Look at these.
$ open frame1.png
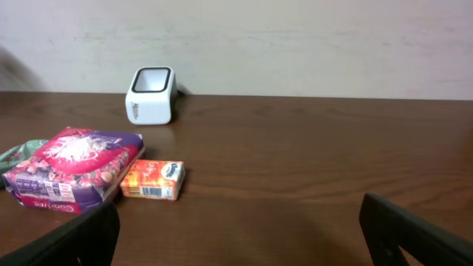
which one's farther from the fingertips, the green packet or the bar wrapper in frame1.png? The green packet
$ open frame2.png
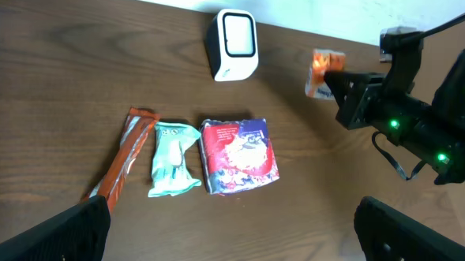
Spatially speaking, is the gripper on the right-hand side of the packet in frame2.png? Yes
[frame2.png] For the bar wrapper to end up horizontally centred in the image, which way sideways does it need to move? Left
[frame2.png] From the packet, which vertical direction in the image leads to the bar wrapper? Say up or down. Up
